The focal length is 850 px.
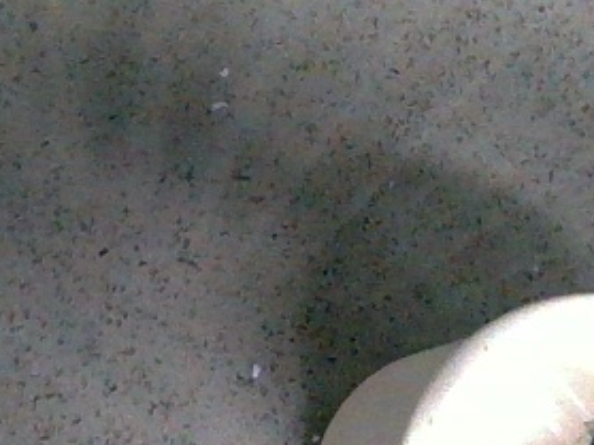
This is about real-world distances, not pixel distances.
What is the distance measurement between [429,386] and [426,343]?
0.090 meters

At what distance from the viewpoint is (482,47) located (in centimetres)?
29.6

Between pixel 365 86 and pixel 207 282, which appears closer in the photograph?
pixel 207 282

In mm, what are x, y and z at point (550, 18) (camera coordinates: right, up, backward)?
(83, 68, -306)

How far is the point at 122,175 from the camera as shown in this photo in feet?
0.837

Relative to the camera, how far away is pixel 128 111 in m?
0.262

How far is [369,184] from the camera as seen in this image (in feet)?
0.892

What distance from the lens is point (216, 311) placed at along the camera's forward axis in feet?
0.815

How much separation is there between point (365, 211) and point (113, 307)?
0.083 m

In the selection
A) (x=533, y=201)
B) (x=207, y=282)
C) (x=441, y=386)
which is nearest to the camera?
(x=441, y=386)

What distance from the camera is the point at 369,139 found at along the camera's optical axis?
0.277 m

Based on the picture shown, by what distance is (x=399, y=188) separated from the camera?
27.4 cm

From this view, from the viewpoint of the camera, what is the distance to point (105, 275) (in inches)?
9.62

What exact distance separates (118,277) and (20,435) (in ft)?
0.174

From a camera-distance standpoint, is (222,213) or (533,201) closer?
(222,213)

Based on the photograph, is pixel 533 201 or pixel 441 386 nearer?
pixel 441 386

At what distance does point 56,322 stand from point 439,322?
0.114 meters

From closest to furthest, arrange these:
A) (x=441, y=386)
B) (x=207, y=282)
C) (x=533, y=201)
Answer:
(x=441, y=386)
(x=207, y=282)
(x=533, y=201)

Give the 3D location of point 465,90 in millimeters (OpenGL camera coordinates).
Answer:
(53, 42, -290)

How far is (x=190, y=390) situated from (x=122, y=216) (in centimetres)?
5.6

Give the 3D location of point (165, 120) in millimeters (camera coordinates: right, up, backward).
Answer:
(-41, 32, -264)

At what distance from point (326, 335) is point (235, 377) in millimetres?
30

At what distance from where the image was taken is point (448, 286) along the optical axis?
0.877 ft
